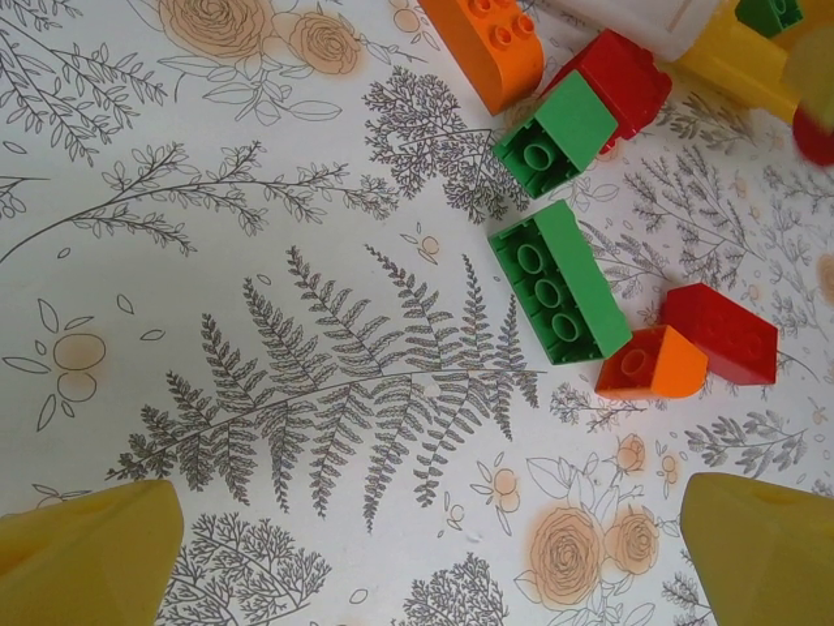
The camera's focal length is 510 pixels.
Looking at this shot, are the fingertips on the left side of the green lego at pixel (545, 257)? Yes.
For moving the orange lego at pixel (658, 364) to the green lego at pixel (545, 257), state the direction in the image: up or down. Up.
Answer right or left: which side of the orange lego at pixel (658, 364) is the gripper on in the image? Left.
